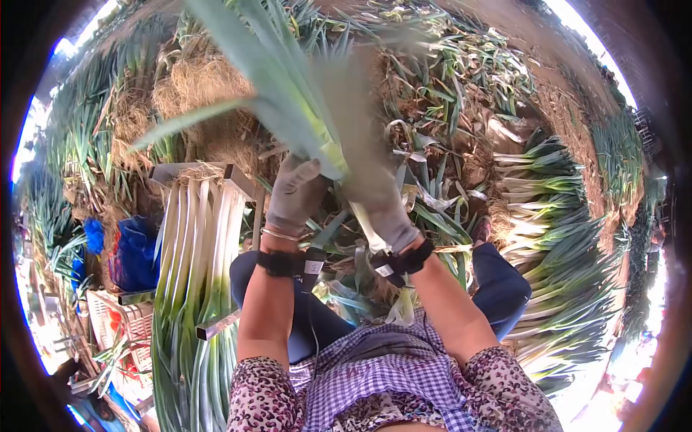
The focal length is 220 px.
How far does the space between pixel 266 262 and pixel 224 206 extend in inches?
10.82

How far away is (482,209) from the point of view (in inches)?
34.73

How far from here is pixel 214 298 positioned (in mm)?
412

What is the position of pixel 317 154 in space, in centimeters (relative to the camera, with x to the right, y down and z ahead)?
(-4.6, -8.4, 28.4)

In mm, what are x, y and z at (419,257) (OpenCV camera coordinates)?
(101, 59, 317)

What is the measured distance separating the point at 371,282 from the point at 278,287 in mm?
394

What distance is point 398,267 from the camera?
0.338 meters

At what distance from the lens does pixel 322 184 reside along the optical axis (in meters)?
0.337

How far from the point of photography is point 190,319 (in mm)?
360

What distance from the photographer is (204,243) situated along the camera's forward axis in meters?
0.468

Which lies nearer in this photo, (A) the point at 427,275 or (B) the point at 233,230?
(A) the point at 427,275

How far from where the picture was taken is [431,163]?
87.6 centimetres

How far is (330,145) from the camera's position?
29.7 centimetres

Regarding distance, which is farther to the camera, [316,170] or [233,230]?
[233,230]

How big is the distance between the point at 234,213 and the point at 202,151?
36.1cm

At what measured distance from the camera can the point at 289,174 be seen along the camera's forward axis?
10.54 inches

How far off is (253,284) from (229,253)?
273 mm

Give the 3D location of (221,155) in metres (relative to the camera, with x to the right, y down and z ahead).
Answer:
(-0.463, -0.224, 0.666)

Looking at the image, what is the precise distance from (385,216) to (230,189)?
393 mm

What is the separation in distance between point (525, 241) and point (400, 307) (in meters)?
0.773
